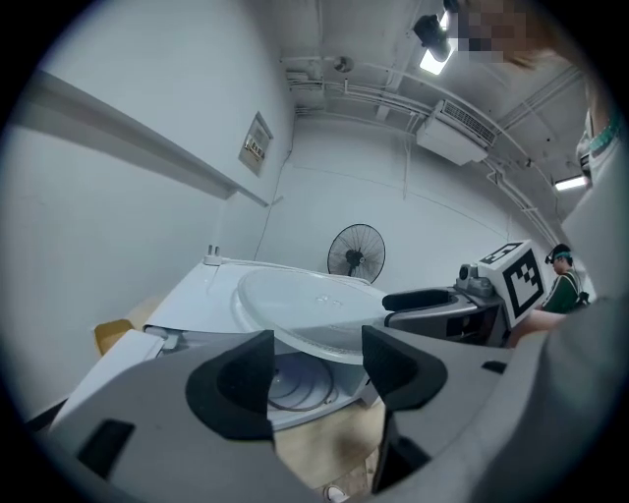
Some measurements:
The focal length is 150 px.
Looking at pixel 359,152 and pixel 202,241, the camera sits closer to pixel 202,241.
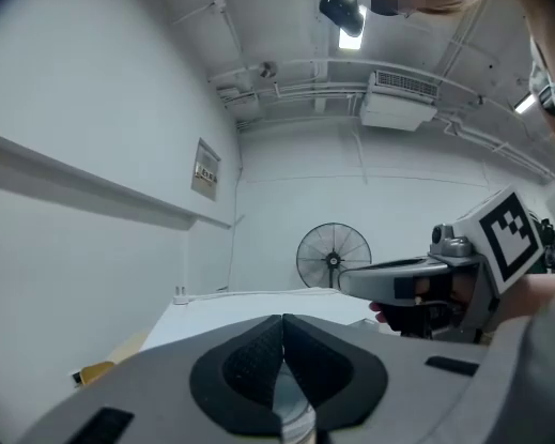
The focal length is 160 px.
Looking at pixel 197,133 and pixel 137,215, the camera sits closer to pixel 137,215.
